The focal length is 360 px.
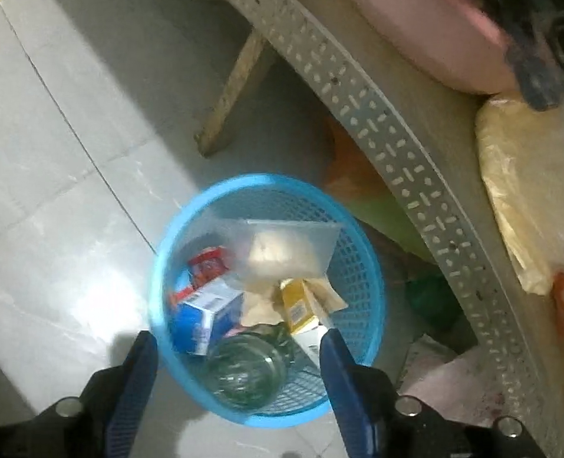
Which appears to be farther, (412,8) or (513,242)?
(513,242)

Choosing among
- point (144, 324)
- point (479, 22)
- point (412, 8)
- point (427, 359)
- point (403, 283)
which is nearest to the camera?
point (479, 22)

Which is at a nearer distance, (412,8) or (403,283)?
(412,8)

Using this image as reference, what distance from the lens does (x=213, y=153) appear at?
23.30 inches

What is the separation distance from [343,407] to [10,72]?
72.4 cm

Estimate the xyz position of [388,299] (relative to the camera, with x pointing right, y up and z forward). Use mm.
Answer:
(205, -132, 659)

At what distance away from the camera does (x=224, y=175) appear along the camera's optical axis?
0.592 m

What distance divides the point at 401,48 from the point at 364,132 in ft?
0.284

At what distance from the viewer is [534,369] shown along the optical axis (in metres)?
0.274

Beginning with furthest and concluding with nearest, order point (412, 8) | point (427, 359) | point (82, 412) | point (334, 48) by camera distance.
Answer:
1. point (427, 359)
2. point (334, 48)
3. point (412, 8)
4. point (82, 412)

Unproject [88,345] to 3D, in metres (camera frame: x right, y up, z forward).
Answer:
(-0.270, -0.164, 0.437)

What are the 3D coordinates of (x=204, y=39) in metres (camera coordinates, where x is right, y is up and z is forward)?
(-0.149, 0.391, 0.657)

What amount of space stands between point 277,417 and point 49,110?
0.575 meters

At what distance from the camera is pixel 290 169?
64.7 centimetres

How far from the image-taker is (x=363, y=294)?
0.410m

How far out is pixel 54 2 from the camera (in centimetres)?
54.5

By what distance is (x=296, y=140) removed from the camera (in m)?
0.670

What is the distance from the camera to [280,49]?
0.305 metres

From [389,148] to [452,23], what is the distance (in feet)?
0.389

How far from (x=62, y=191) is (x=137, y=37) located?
1.137 feet

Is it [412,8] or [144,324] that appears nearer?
[412,8]

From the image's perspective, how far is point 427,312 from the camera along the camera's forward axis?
0.656m

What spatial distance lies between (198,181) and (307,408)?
38.8 centimetres
